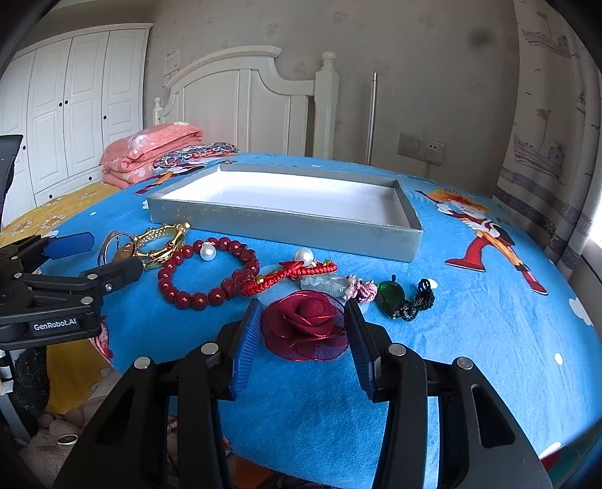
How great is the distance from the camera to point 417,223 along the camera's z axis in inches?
7.62

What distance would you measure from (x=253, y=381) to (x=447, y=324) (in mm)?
127

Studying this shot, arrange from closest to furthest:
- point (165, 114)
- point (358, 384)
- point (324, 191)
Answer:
point (358, 384) < point (324, 191) < point (165, 114)

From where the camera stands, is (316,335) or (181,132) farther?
(181,132)

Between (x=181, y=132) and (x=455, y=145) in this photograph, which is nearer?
(x=455, y=145)

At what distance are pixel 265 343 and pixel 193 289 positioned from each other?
0.234 feet

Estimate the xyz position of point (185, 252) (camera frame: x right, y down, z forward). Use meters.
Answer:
(-0.100, 0.004, 0.181)

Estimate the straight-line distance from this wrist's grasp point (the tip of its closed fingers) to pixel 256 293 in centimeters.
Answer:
4.0

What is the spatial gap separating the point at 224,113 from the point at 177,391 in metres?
1.32

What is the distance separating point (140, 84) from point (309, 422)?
103.11 inches

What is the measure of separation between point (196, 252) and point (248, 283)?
0.231 feet

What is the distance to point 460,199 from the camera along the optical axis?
400 millimetres

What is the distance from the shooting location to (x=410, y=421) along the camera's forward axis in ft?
0.14

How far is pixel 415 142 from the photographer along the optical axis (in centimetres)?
72.4

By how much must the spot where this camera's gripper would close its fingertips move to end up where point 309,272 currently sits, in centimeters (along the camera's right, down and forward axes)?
(0.3, -2.1, 2.5)

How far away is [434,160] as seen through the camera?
0.71m

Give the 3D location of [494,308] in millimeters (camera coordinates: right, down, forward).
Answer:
(160, 49, 139)

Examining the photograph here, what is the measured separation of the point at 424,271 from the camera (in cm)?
18.3

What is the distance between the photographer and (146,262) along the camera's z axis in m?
0.17

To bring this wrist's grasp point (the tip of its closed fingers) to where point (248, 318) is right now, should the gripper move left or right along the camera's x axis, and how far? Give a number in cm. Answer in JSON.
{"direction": "left", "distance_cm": 2.5}

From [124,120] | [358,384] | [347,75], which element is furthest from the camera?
[124,120]

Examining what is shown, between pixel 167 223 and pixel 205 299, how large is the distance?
5.81 inches

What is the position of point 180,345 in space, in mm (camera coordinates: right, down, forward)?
(-71, 56, 112)

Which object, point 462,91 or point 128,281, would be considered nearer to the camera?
point 128,281

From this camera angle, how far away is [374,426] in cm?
7.8

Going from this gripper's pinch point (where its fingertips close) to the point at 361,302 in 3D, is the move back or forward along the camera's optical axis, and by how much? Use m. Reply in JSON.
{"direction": "forward", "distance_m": 0.020}

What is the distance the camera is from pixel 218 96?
1.02 m
